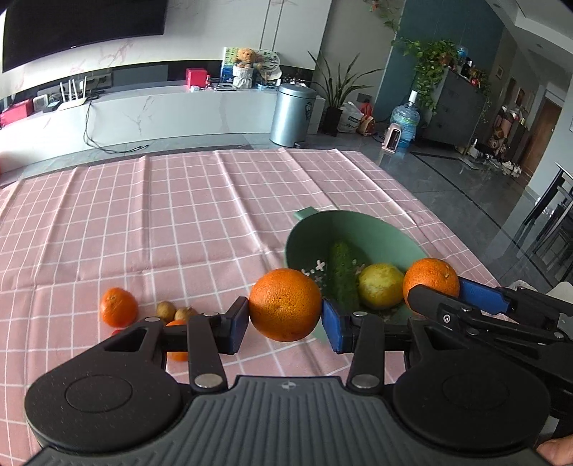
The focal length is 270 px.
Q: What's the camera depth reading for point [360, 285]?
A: 327 millimeters.
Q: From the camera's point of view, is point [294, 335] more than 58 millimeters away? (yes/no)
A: Yes
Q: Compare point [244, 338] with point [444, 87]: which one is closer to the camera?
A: Point [244, 338] is the nearer one.
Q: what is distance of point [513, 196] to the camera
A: About 2522 millimeters from the camera.
